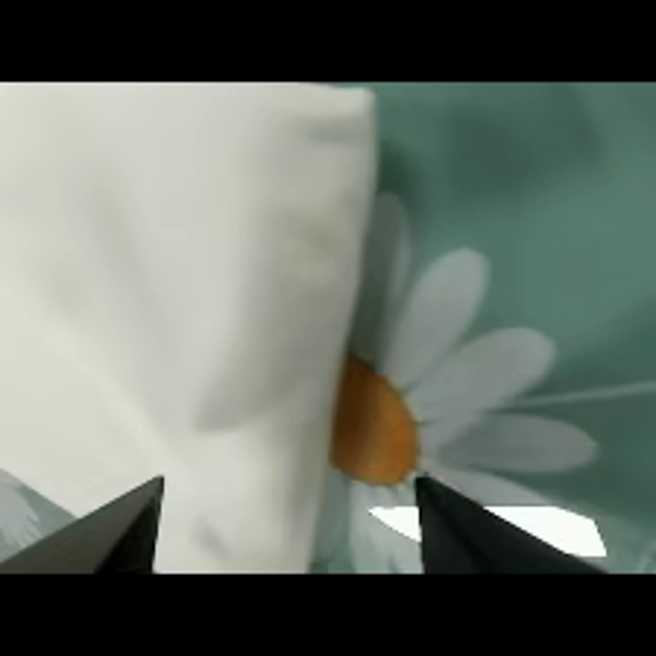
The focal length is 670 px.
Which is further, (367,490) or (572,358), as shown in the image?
(367,490)

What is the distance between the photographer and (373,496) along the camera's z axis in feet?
0.627

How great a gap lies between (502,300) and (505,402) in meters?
0.024

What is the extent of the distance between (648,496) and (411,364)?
56mm

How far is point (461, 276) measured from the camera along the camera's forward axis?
0.457ft

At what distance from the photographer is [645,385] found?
0.405 ft

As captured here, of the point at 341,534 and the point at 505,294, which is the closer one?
the point at 505,294

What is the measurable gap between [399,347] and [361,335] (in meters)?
0.011

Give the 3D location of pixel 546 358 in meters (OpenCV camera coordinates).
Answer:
(0.052, -0.001, 0.135)

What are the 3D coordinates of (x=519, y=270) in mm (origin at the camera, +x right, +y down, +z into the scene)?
(45, -18, 130)

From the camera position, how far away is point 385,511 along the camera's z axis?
0.626 ft

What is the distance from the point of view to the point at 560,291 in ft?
0.415

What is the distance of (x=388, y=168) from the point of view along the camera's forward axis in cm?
13.9

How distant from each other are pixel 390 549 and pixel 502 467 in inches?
2.19

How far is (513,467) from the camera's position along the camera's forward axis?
0.499 ft

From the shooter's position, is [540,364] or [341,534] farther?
[341,534]

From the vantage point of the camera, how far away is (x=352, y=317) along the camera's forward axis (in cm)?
16.5

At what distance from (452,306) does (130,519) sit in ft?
0.297

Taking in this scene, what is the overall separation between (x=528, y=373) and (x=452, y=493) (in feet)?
0.161

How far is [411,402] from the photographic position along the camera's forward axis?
0.538 ft

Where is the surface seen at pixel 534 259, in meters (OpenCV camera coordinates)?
(0.047, -0.020, 0.127)
